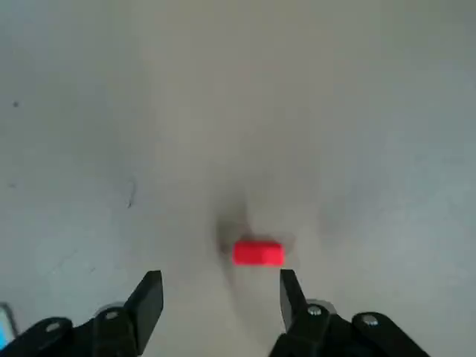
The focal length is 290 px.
Question: Straight-line distance, gripper fingertips to the red block at [248, 252] in centimeters? Just the number.
Answer: 2.9

